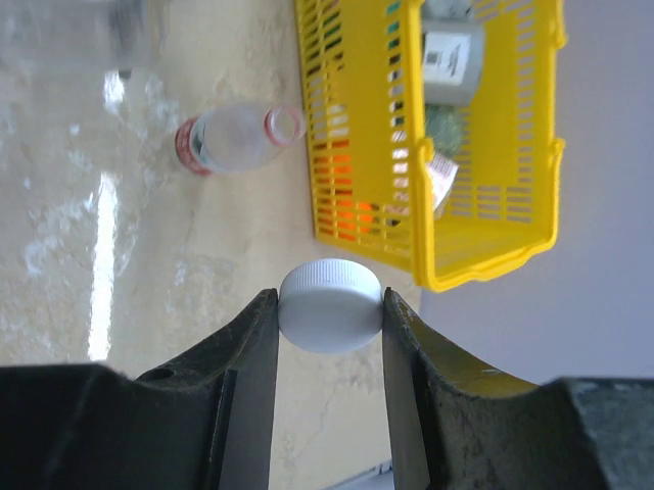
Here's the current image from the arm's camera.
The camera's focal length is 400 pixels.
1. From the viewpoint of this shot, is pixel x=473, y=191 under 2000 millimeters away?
Yes
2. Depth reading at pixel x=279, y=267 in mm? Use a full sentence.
From the lens, pixel x=279, y=267 is about 583 millimeters away.
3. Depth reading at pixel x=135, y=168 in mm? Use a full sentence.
In camera coordinates, pixel x=135, y=168 has a depth of 450 millimeters.
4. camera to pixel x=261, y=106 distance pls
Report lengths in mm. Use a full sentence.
Pixel x=261, y=106 sits 325 millimeters from the camera.
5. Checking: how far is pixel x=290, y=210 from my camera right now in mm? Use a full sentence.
From the lens, pixel x=290, y=210 is about 586 millimeters away.
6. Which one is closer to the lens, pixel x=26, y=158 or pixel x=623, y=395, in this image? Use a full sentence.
Comparing pixel x=26, y=158 and pixel x=623, y=395, the smaller distance from the camera belongs to pixel x=623, y=395.
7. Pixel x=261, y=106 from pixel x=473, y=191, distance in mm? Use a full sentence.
In the real scene, pixel x=261, y=106 and pixel x=473, y=191 are separated by 461 millimeters, point to point.
